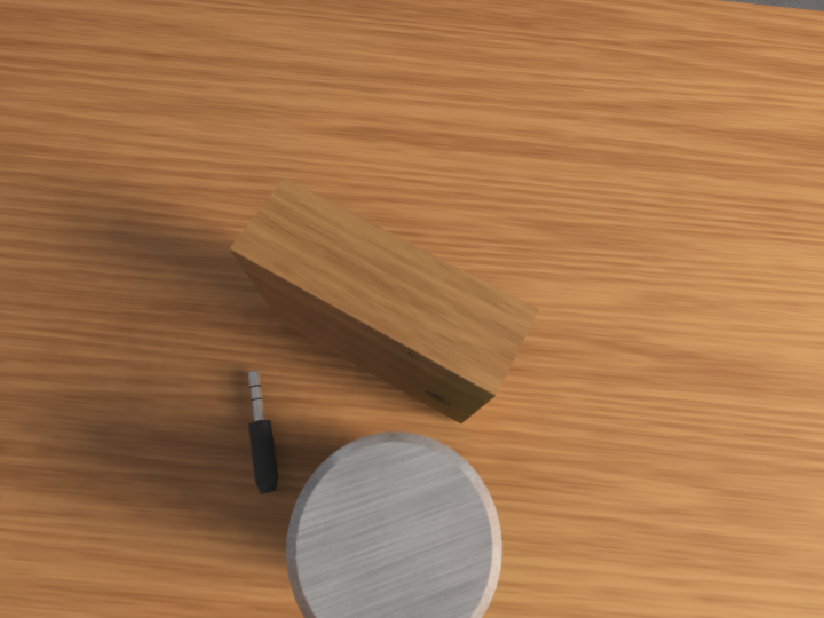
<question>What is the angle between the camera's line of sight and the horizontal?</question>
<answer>71°</answer>
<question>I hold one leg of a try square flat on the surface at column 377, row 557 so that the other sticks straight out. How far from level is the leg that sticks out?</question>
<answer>90°</answer>
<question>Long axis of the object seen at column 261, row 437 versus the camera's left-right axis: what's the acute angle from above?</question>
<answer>77°</answer>
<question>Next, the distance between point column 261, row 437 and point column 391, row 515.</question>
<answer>12.5cm</answer>
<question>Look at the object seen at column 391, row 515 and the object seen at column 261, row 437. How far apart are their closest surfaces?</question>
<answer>2.8cm</answer>
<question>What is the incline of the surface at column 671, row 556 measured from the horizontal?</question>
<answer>0°</answer>
